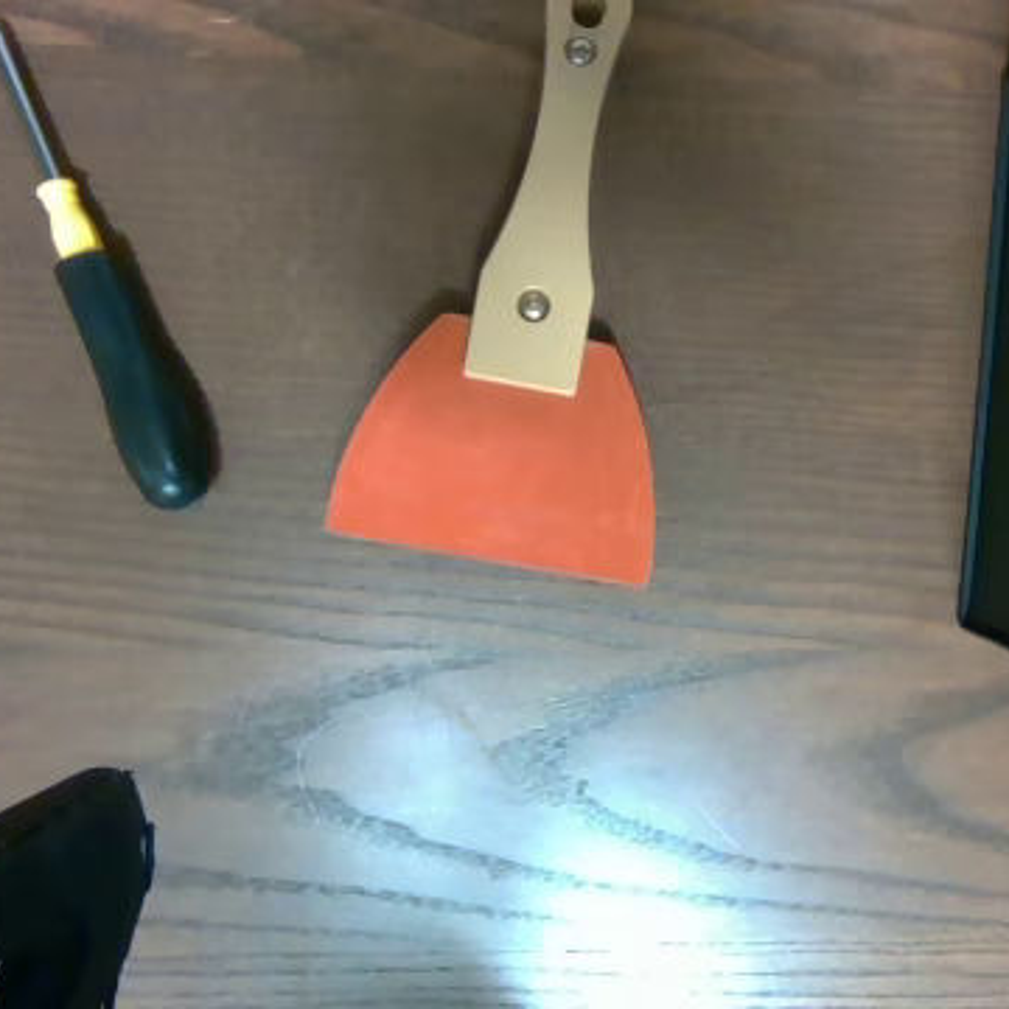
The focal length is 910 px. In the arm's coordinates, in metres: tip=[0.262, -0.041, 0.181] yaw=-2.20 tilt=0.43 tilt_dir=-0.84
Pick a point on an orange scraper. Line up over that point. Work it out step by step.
Orange scraper: at (497, 452)
Spot straight below the gripper: (532, 591)
Offset right in the image ≈ -0.012 m
Offset up in the image ≈ 0.043 m
Image right, in the arm's axes = (cos(yaw), sin(yaw)) = (cos(-2.20), sin(-2.20)) = (-0.589, -0.808)
Image up, in the arm's axes = (-sin(yaw), cos(yaw)) = (0.808, -0.589)
Move = offset right × image right + offset up × image up = -0.012 × (-0.589, -0.808) + 0.043 × (0.808, -0.589) = (0.042, -0.016) m
Goal = tip + move = (0.262, -0.041) + (0.042, -0.016) = (0.304, -0.057) m
Length of the move = √(0.042² + (-0.016)²) = 0.045 m
Lined up before the move (within 0.02 m)? 0.045 ≥ 0.02, so no
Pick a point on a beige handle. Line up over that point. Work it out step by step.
Beige handle: at (536, 284)
Spot straight below the gripper: (532, 591)
Offset right in the image ≈ 0.000 m
Offset up in the image ≈ 0.092 m
Image right, in the arm's axes = (cos(yaw), sin(yaw)) = (cos(-2.20), sin(-2.20)) = (-0.589, -0.808)
Image up, in the arm's axes = (-sin(yaw), cos(yaw)) = (0.808, -0.589)
Move = offset right × image right + offset up × image up = 0.000 × (-0.589, -0.808) + 0.092 × (0.808, -0.589) = (0.074, -0.054) m
Goal = tip + move = (0.262, -0.041) + (0.074, -0.054) = (0.336, -0.095) m
Length of the move = √(0.074² + (-0.054)²) = 0.092 m
Lined up before the move (within 0.02 m)? 0.092 ≥ 0.02, so no
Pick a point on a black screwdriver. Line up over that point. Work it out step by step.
Black screwdriver: at (161, 430)
Spot straight below the gripper: (532, 591)
Offset right in the image ≈ -0.106 m
Offset up in the image ≈ 0.048 m
Image right, in the arm's axes = (cos(yaw), sin(yaw)) = (cos(-2.20), sin(-2.20)) = (-0.589, -0.808)
Image up, in the arm's axes = (-sin(yaw), cos(yaw)) = (0.808, -0.589)
Move = offset right × image right + offset up × image up = -0.106 × (-0.589, -0.808) + 0.048 × (0.808, -0.589) = (0.101, 0.057) m
Goal = tip + move = (0.262, -0.041) + (0.101, 0.057) = (0.363, 0.016) m
Length of the move = √(0.101² + 0.057²) = 0.116 m
Lined up before the move (within 0.02 m)? 0.116 ≥ 0.02, so no
